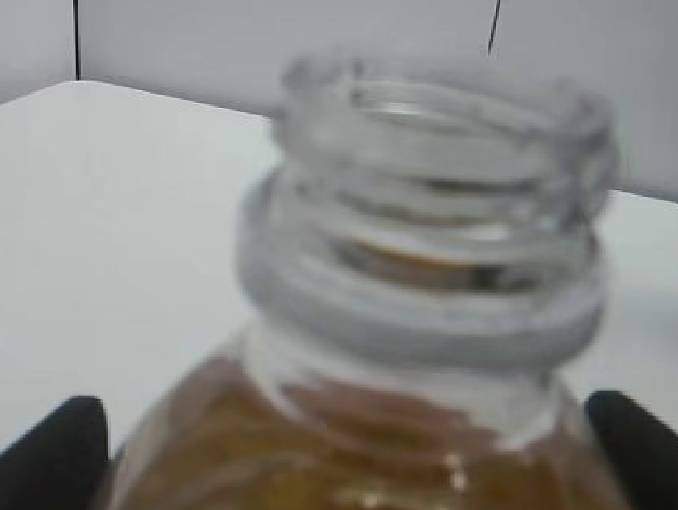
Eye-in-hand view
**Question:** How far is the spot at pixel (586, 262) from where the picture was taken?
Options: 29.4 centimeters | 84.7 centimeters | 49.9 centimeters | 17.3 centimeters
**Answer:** 49.9 centimeters

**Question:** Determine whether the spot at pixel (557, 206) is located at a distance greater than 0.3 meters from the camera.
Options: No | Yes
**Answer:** Yes

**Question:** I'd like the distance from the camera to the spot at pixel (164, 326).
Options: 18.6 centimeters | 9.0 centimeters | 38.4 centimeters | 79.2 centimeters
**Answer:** 38.4 centimeters

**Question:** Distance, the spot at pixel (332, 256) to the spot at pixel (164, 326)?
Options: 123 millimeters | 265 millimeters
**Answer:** 123 millimeters

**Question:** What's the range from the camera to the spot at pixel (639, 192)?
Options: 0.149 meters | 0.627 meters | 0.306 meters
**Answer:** 0.627 meters

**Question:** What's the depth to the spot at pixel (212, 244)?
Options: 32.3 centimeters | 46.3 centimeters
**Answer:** 46.3 centimeters

